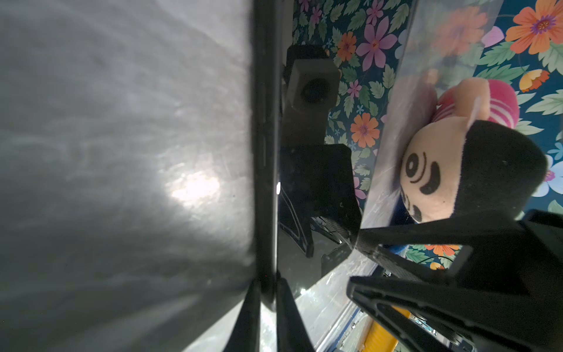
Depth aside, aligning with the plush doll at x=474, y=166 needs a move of 16.2cm to the right and 2.7cm up.
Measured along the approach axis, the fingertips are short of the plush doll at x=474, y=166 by 7.8cm.
